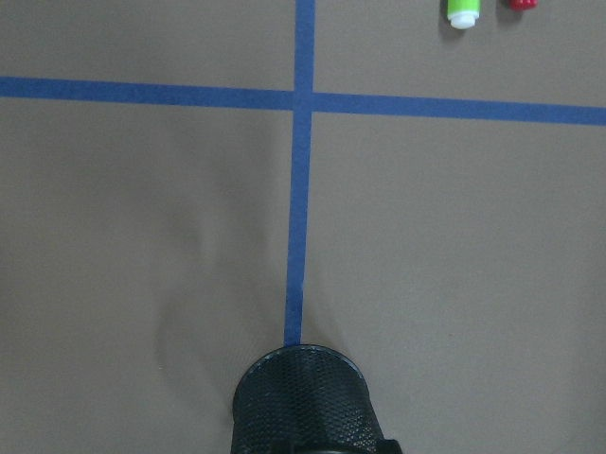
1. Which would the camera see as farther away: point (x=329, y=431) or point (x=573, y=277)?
point (x=573, y=277)
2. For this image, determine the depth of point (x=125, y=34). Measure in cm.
22.0
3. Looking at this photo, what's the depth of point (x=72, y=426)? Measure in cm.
25.8
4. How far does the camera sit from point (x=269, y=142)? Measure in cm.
23.5
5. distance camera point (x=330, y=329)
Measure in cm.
25.9
